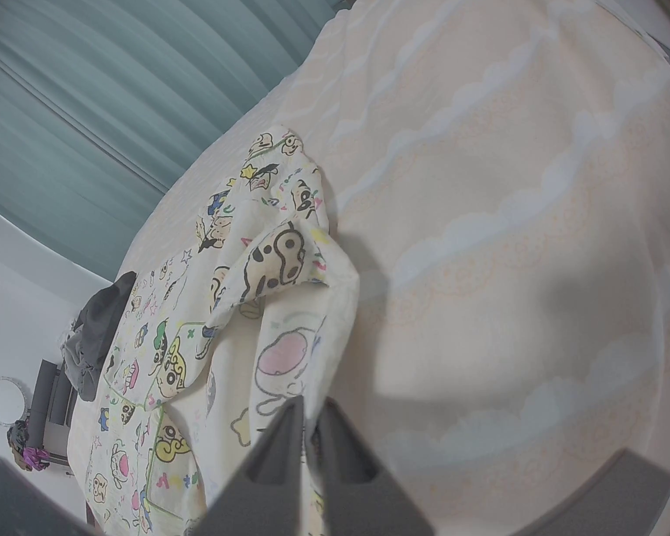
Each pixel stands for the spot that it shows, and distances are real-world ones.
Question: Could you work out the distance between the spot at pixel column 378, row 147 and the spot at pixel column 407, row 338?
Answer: ~133 mm.

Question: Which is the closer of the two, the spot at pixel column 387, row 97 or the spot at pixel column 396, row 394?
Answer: The spot at pixel column 396, row 394.

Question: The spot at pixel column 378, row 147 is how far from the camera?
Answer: ~154 mm.

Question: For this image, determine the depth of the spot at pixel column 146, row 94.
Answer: ~841 mm.

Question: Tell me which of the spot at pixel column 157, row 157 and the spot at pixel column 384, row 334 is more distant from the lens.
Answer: The spot at pixel column 157, row 157.

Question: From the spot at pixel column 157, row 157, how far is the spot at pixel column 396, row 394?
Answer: ~1813 mm.

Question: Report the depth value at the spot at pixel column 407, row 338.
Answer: ~84 mm.

